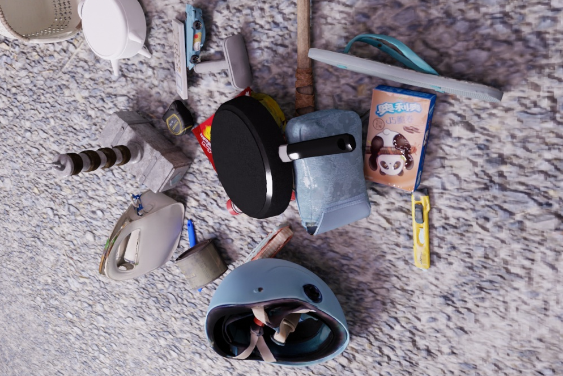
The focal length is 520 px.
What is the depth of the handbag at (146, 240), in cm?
110.4
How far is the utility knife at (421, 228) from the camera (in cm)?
84.6
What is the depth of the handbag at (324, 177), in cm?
81.4
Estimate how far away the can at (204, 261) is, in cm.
110.6
